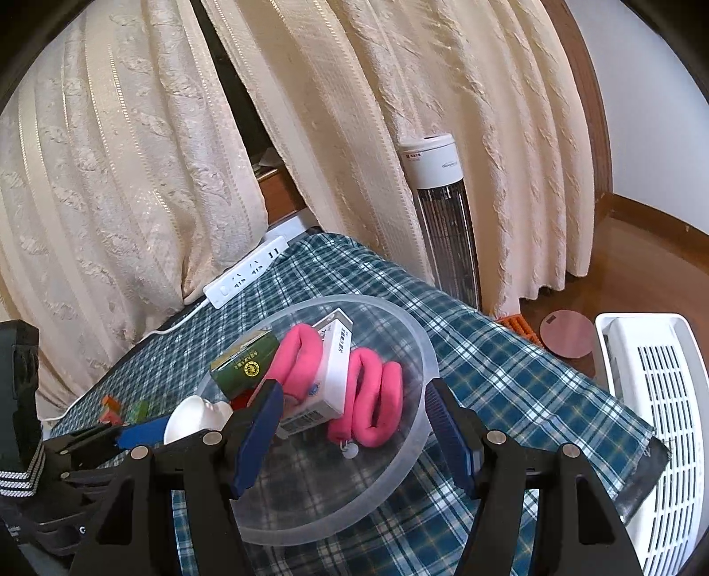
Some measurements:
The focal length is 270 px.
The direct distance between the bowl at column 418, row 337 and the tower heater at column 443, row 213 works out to 0.436 m.
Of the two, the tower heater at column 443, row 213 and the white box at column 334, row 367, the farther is the tower heater.
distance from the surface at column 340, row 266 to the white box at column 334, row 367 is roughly 0.235 m
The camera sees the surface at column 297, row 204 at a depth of 0.570 m.
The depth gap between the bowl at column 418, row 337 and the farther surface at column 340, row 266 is 0.204 m.
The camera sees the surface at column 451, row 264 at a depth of 0.616 m.
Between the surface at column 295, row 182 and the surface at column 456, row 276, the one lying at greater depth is the surface at column 456, row 276.
